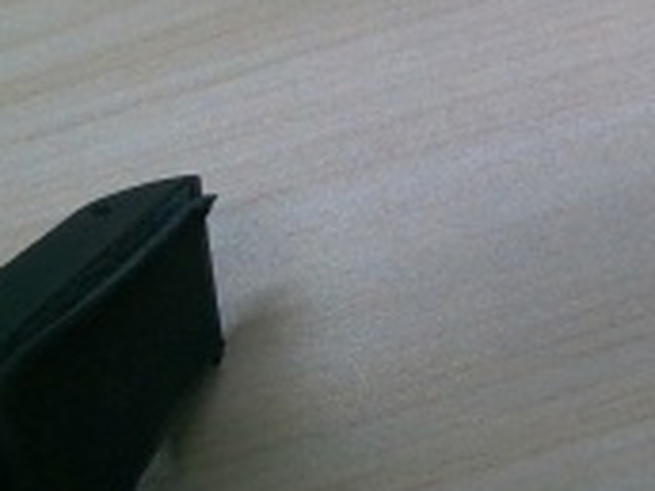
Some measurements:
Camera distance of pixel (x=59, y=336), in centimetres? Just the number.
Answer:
7.0
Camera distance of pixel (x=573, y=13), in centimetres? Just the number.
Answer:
11.4
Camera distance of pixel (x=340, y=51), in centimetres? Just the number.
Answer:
11.9
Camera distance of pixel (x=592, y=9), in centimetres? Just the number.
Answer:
11.3
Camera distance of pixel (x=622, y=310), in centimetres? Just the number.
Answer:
9.6
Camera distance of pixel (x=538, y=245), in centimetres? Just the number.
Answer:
10.2
